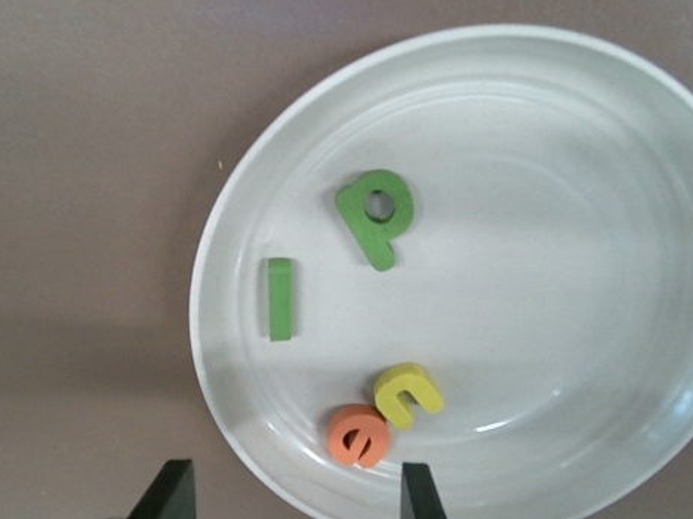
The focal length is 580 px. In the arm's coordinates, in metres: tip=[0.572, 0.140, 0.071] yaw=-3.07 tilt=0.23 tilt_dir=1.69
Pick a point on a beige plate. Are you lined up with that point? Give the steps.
Beige plate: pixel (603, 148)
Where the gripper would land: (307, 374)
Offset right in the picture ≈ 0.104 m
Offset up in the picture ≈ 0.088 m
Picture right, in the arm's axes = (cos(yaw), sin(yaw)) = (cos(-3.07), sin(-3.07)) = (-0.997, -0.072)
Picture up, in the arm's axes = (-sin(yaw), cos(yaw)) = (0.072, -0.997)
Move = offset right * picture right + offset up * picture up = 0.104 * (-0.997, -0.072) + 0.088 * (0.072, -0.997) = (-0.097, -0.095) m
Goal = tip + move = (0.572, 0.140) + (-0.097, -0.095) = (0.475, 0.045) m
Distance to move = sqrt((-0.097)^2 + (-0.095)^2) = 0.136 m
Lined up (within 0.02 m)? 0.136 >= 0.02, so no
